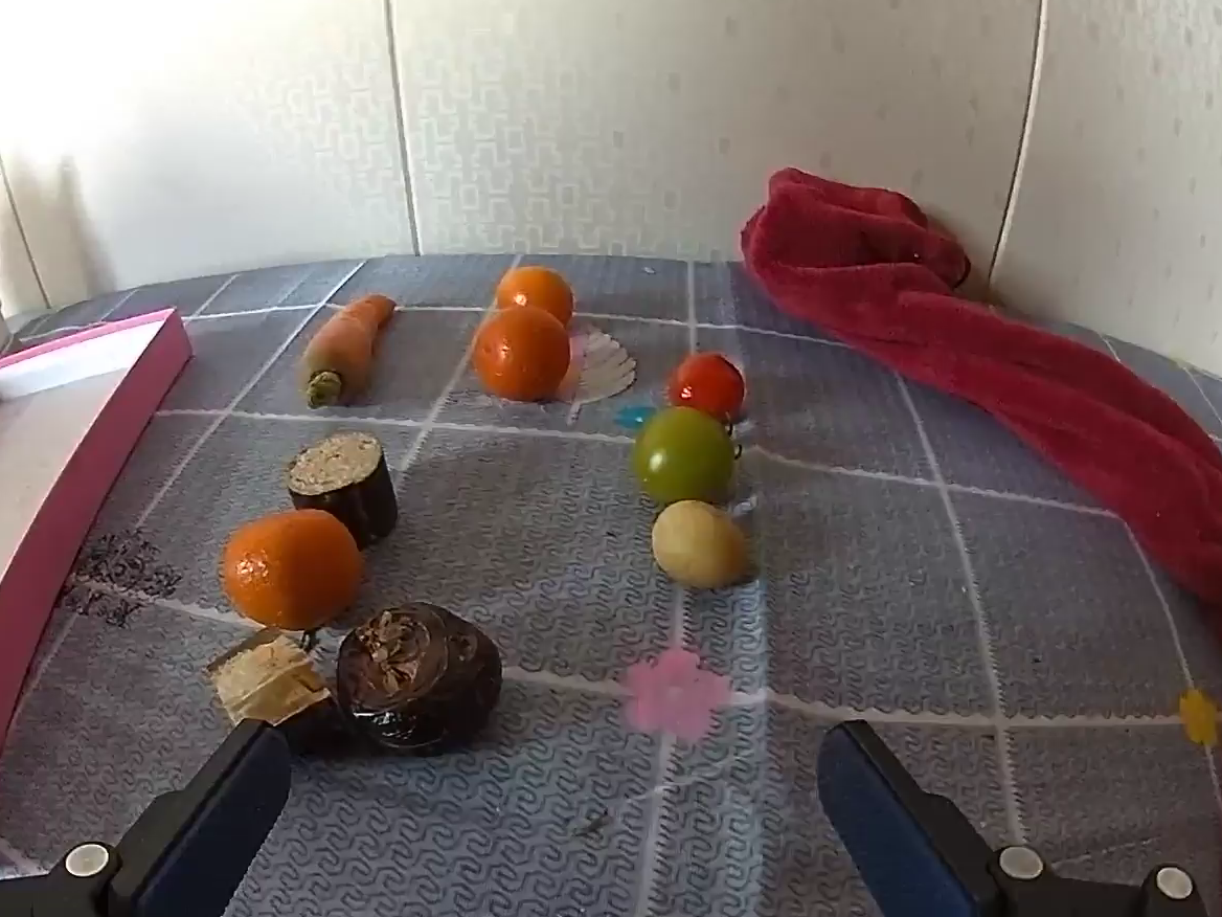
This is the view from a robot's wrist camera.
**How wide does the hand have to open to take the pale round fruit at (697, 541) (centimetres)?**
approx. 2.8 centimetres

**Estimate the distance between the camera and the pale round fruit at (697, 541). I need it in centimetres.**
approx. 18.3 centimetres

**Based on this photo, what's the distance between the dark cut cylinder at (342, 475) and the green tomato at (684, 456) (centimetres)?**
approx. 10.9 centimetres

